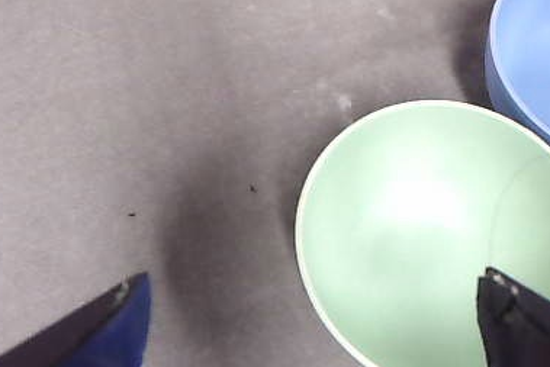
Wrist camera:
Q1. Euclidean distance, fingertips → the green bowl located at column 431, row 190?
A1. 27.1 cm

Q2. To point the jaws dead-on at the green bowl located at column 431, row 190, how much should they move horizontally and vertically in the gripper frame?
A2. 6.9 cm right and 8.4 cm down

